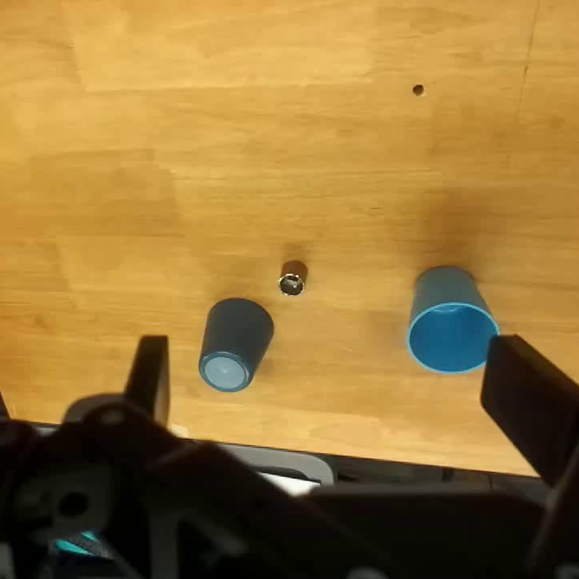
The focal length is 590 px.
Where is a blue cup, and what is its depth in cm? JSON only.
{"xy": [453, 342], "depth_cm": 53.8}
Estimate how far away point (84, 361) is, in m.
0.763
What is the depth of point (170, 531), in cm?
9.4
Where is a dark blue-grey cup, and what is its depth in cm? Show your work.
Location: (236, 342)
Edges: (203, 339), (266, 351)
Apparent size = √((266 - 203)² + (351 - 339)²) = 64 px
Physical size ≈ 6.6 cm
Distance from the camera = focal length × physical size / apparent size = 590 × 6.6 / 64 = 60.8 cm
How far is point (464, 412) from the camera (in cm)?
66.2
